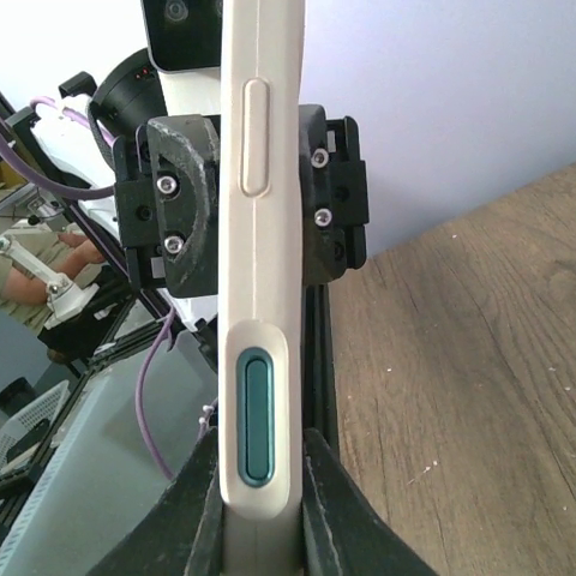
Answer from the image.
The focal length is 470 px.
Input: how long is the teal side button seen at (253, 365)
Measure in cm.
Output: 2 centimetres
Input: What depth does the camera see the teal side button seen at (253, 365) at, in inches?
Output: 3 inches
